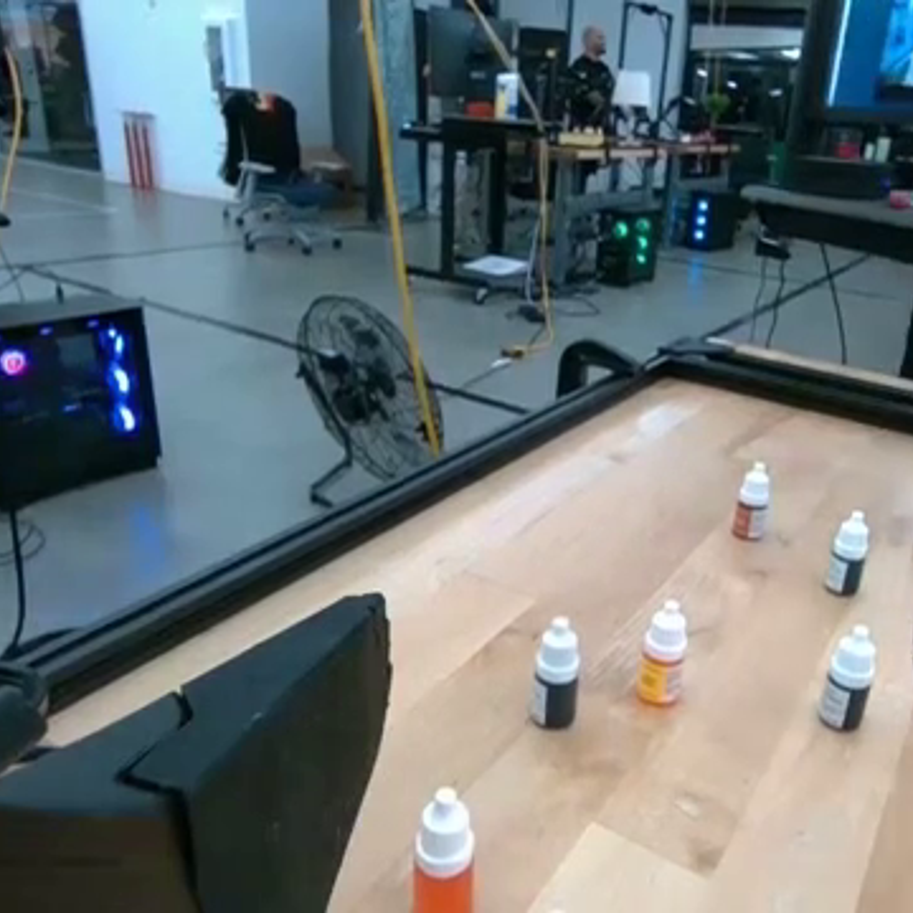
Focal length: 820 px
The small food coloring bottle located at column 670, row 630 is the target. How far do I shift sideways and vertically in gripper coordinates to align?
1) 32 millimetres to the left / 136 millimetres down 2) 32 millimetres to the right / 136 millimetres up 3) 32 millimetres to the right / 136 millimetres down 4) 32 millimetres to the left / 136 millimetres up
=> 3) 32 millimetres to the right / 136 millimetres down
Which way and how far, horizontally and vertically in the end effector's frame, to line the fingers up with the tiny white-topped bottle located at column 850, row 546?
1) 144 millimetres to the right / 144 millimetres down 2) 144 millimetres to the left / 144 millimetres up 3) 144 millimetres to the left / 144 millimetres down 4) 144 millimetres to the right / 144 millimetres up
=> 1) 144 millimetres to the right / 144 millimetres down
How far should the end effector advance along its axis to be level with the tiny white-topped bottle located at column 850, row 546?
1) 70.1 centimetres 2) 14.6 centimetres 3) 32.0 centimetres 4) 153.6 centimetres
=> 3) 32.0 centimetres
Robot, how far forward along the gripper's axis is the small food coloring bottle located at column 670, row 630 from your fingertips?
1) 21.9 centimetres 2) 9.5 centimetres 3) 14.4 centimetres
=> 1) 21.9 centimetres
